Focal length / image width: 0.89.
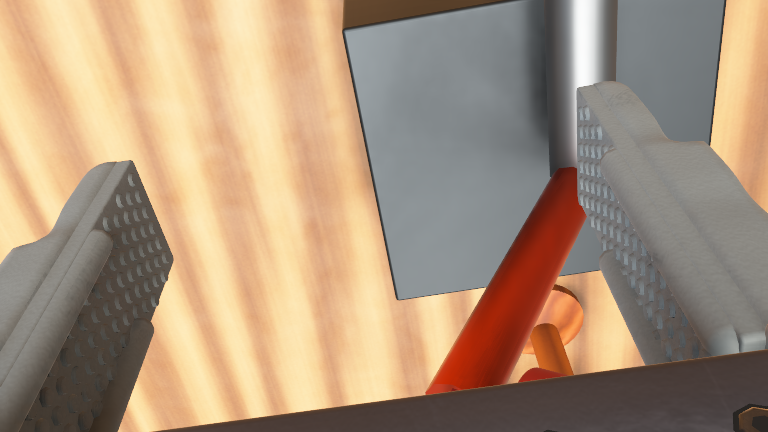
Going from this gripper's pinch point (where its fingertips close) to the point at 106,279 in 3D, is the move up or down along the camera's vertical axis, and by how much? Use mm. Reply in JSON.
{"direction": "down", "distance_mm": 20}

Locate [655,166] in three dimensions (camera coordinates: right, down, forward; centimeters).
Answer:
(4.4, -0.8, 11.1)

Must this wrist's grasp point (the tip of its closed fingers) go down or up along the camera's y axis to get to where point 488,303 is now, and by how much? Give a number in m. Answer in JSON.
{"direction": "down", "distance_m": 0.039}

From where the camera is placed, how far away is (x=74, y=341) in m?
0.115

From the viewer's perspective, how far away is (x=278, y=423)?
6.8 centimetres

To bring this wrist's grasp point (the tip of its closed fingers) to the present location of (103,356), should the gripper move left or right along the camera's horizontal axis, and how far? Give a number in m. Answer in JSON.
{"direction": "left", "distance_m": 0.045}

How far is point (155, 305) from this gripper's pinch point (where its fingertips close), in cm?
5.2

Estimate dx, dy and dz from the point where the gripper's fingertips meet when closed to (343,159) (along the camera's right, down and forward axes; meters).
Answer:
(-0.022, -0.030, 0.310)

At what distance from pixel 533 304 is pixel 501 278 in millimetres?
15

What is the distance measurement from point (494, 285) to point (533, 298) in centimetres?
1.5

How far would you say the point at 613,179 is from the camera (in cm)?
11.5

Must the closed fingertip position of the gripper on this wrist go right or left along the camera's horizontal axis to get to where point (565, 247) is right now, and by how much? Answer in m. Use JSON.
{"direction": "right", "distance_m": 0.077}

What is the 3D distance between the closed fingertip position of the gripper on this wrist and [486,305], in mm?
108

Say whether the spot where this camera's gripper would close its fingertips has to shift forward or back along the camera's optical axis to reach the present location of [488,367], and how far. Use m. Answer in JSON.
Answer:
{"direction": "forward", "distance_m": 0.069}

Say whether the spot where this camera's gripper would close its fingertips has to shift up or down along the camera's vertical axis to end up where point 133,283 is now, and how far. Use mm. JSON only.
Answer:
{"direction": "down", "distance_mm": 22}

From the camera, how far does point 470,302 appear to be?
1.763ft

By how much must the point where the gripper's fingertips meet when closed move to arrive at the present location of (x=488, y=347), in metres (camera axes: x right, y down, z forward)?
(0.040, 0.052, 0.074)

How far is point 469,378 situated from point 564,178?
0.121 meters

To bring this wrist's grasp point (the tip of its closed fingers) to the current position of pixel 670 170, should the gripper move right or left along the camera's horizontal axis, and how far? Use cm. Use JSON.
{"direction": "right", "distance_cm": 5.1}

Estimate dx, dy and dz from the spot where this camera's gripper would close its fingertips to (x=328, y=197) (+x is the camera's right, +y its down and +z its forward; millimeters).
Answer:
(-34, -5, 327)
